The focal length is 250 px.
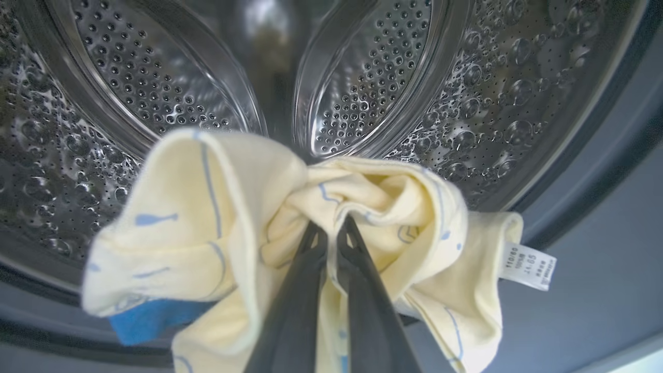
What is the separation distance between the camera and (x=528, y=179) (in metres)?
0.157

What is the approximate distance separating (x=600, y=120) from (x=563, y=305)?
0.311ft

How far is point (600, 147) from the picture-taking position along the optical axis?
4.78 inches

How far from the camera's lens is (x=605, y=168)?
0.392ft

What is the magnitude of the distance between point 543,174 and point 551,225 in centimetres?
3.0

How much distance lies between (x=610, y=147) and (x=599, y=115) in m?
0.017

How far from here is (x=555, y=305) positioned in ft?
0.409

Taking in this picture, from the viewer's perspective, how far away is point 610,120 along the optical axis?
4.61 inches

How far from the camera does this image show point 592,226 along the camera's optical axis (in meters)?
0.120

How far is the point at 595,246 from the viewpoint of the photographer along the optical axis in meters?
0.117

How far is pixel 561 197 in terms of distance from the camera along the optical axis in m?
0.137

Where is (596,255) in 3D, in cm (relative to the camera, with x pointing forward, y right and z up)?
(11.5, 12.7, -3.6)

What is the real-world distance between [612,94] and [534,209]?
0.069 metres

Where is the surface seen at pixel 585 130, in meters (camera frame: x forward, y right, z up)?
(0.129, 0.134, 0.026)
